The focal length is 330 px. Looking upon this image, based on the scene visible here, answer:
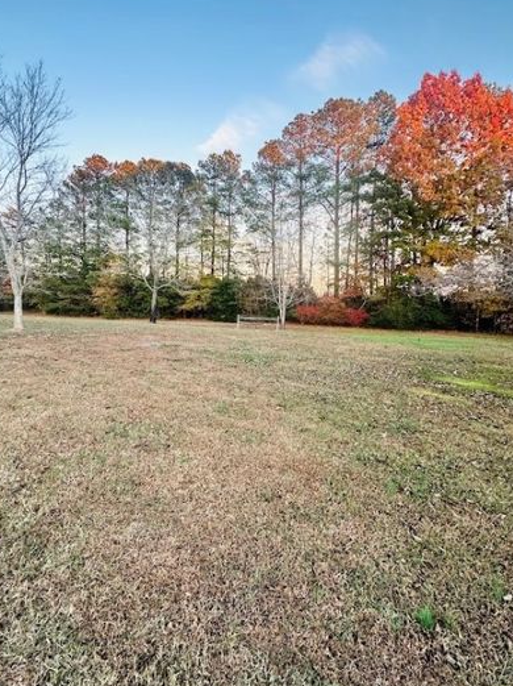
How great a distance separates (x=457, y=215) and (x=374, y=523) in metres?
20.9

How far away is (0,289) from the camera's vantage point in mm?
25647

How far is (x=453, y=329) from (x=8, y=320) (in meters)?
24.4

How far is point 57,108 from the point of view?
1027 cm

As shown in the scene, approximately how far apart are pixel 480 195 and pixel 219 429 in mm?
20475

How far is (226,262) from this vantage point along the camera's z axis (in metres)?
25.5

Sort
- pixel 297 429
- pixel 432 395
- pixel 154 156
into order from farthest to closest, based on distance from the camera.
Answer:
1. pixel 154 156
2. pixel 432 395
3. pixel 297 429

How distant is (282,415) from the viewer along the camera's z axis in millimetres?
4210

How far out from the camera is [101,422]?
359 cm

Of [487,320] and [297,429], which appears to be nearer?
[297,429]

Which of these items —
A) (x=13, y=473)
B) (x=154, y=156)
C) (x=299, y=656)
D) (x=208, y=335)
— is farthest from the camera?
(x=154, y=156)

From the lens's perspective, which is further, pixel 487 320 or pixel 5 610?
pixel 487 320

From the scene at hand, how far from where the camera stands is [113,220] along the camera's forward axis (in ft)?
80.2

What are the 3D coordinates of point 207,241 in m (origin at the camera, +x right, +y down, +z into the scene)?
(-3.88, -7.91, 24.66)

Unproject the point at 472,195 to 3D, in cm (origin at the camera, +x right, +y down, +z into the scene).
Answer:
(1141, -793, 1781)

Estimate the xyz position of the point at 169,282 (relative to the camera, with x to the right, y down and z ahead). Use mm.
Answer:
(-6105, -4269, 22112)

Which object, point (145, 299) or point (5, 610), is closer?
point (5, 610)

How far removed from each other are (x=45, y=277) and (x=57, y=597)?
29570mm

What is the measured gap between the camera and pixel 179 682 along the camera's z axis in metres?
1.30

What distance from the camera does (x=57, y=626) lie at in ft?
4.76

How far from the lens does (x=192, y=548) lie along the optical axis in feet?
6.49

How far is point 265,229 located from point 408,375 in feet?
62.4

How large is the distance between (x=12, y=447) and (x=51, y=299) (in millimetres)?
28429
